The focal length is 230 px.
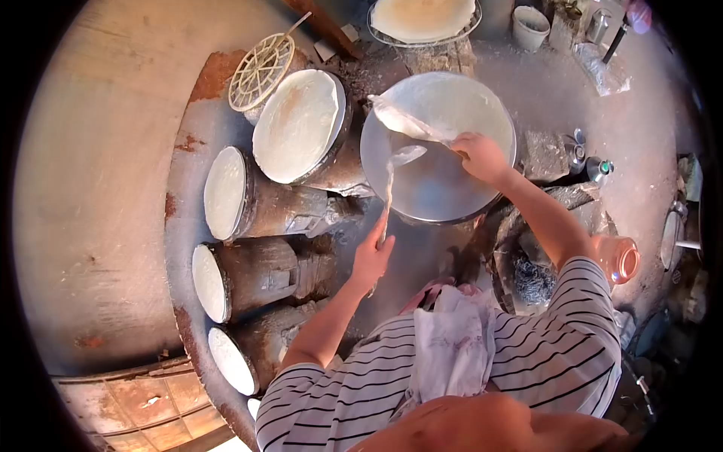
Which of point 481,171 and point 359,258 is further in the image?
point 359,258

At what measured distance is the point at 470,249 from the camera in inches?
47.42

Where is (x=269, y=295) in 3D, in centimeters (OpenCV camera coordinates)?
(-47.9, 38.2, 104.3)

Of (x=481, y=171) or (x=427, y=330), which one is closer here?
(x=427, y=330)

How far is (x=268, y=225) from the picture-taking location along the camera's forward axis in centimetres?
86.9

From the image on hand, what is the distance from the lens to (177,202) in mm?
924

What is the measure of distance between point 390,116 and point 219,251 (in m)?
0.88

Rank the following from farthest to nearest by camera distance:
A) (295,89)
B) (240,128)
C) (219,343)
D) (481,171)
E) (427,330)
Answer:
1. (240,128)
2. (219,343)
3. (295,89)
4. (481,171)
5. (427,330)

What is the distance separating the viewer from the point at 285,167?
2.090 ft

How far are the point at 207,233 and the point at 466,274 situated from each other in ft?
4.89

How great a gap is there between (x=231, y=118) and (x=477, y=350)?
1426 millimetres

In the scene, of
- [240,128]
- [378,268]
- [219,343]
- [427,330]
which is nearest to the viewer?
[427,330]

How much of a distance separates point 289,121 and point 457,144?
0.50 metres

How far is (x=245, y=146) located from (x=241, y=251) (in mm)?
626

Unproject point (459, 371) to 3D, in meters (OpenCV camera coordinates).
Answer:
(0.082, 0.133, 0.158)

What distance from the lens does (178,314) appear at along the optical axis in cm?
88.4

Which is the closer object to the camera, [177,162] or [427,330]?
[427,330]

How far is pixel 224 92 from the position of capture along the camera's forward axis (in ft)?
3.02

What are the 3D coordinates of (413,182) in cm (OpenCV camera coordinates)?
(10.8, -8.1, 51.0)

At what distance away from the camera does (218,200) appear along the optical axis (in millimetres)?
787

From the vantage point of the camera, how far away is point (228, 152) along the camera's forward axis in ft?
2.54

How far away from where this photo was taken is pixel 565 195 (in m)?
0.44

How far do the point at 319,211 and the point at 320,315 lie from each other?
780 mm
